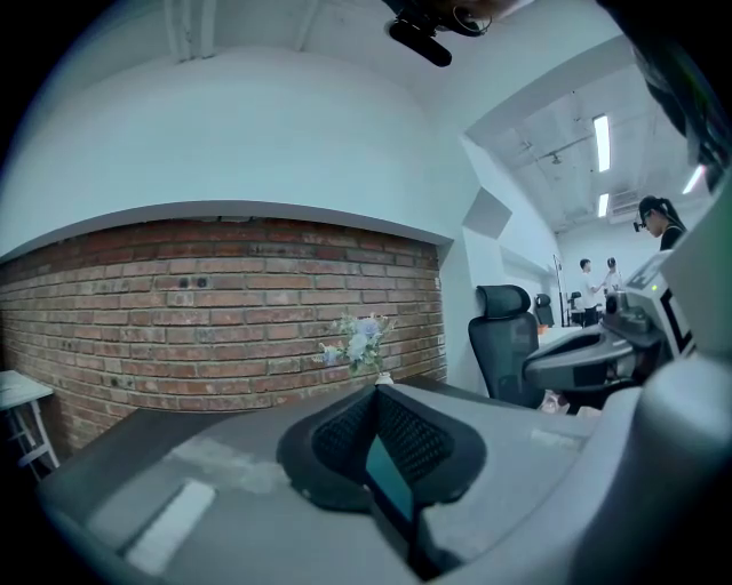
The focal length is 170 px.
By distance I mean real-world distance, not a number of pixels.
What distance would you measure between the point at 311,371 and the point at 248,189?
63.5cm

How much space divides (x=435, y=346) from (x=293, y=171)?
38.04 inches

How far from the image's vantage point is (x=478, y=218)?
77.8cm

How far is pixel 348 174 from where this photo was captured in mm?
566

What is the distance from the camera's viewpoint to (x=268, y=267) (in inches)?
21.36

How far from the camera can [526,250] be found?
1249 millimetres

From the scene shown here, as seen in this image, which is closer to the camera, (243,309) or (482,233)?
(243,309)

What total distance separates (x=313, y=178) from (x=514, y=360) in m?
1.097

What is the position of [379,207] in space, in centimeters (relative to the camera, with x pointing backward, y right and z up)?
(-61.1, 4.1, 33.3)

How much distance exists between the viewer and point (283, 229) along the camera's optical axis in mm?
575

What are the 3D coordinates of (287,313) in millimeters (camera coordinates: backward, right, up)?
(-556, -276, -64)

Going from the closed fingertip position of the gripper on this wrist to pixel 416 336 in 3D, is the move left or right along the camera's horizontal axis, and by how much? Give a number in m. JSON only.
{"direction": "right", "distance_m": 0.221}

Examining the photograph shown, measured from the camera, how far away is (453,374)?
811mm

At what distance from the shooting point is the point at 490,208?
753 millimetres

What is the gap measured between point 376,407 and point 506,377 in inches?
32.02

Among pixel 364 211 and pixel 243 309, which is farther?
pixel 364 211

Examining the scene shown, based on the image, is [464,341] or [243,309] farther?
[464,341]

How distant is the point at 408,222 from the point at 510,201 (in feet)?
2.722

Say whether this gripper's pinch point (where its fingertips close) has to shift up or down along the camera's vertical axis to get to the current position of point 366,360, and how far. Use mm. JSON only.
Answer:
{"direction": "down", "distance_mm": 111}

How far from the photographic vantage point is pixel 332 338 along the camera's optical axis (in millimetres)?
614

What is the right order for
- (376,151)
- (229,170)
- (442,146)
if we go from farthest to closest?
(442,146)
(376,151)
(229,170)

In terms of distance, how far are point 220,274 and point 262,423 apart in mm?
613

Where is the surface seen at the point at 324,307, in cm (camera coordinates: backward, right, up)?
(-61.5, -16.0, -4.7)

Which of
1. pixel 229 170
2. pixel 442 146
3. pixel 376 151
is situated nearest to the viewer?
pixel 229 170

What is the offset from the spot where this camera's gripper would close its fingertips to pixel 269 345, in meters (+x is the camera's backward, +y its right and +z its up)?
(-0.406, -0.337, -0.116)

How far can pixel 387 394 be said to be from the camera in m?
0.096

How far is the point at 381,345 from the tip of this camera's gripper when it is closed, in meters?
0.611
